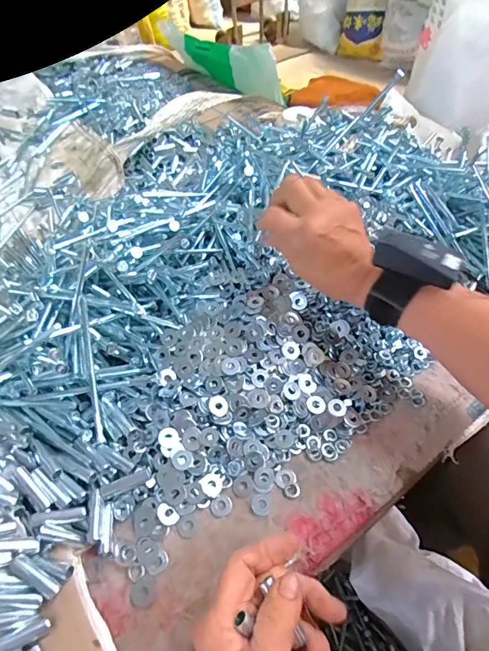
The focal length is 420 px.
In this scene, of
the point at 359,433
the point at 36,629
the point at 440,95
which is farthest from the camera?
the point at 440,95

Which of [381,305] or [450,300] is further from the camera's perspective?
[381,305]

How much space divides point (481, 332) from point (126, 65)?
1188 millimetres

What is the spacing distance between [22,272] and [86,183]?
0.656 ft

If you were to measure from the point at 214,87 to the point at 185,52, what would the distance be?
136mm

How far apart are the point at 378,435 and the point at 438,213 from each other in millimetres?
312

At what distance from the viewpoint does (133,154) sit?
0.737 m

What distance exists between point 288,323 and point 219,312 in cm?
7.7

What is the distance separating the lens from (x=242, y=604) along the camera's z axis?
27.2 cm

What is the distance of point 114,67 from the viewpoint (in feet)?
3.663

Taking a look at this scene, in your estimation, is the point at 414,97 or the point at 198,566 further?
the point at 414,97

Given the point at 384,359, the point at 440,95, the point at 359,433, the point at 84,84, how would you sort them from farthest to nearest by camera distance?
1. the point at 440,95
2. the point at 84,84
3. the point at 384,359
4. the point at 359,433

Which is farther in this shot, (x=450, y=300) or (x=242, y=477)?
(x=242, y=477)

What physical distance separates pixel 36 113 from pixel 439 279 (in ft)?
3.249

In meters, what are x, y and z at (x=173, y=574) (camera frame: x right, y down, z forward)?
(-0.057, 0.202, 0.339)

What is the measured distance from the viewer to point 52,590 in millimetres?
318

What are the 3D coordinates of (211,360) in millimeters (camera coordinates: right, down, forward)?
(-34, 36, 427)

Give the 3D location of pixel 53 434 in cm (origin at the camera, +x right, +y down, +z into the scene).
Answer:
(-18.1, 10.3, 39.6)

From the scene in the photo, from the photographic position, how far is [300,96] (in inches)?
55.14

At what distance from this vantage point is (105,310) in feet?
1.524

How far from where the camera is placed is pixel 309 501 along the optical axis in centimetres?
36.7

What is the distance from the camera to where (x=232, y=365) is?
16.48 inches

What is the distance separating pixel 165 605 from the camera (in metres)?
0.325
